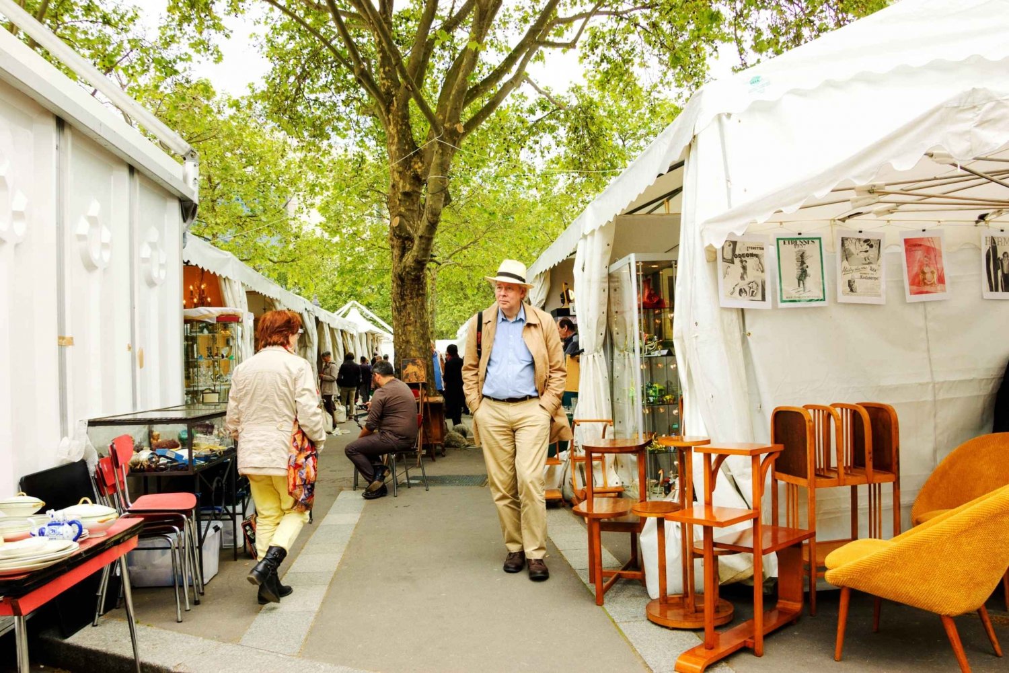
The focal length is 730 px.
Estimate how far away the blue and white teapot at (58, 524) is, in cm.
310.7
